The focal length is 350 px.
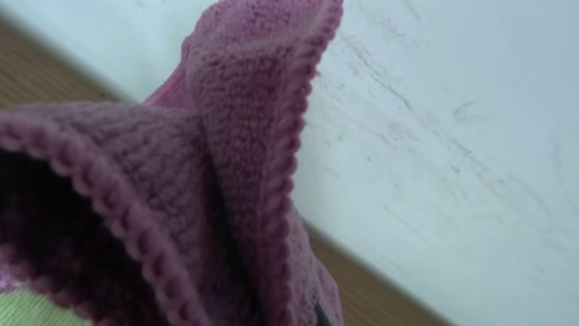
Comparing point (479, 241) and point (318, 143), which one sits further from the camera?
point (479, 241)

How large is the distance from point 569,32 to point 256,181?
0.200m

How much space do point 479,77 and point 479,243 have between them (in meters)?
0.161

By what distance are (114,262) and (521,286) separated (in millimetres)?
378

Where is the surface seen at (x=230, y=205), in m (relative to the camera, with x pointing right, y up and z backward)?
(-0.013, -0.009, -0.075)

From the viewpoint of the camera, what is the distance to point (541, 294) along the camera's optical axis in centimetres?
32.9

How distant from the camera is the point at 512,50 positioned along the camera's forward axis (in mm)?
197

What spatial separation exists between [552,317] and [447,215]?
17.8cm

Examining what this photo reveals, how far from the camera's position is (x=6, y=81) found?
0.231m

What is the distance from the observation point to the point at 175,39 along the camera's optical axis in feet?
0.814

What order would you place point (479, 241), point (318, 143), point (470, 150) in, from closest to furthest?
point (470, 150) < point (318, 143) < point (479, 241)

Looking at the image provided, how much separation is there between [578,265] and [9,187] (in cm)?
37.8

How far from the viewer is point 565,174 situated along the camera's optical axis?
23.9 centimetres

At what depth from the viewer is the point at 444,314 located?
38.8 cm

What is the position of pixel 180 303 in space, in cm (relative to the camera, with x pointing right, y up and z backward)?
(-1.7, -2.2, -5.3)

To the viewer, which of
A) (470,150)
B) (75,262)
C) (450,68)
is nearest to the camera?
(75,262)

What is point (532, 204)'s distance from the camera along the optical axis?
0.860 ft

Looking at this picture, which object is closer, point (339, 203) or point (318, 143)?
point (318, 143)

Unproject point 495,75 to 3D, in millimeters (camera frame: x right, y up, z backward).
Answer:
(120, 51, -208)

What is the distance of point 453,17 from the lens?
0.193 meters

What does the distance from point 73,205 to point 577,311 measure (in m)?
0.430

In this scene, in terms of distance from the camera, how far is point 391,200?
297 mm

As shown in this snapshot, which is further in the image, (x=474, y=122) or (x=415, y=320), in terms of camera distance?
(x=415, y=320)
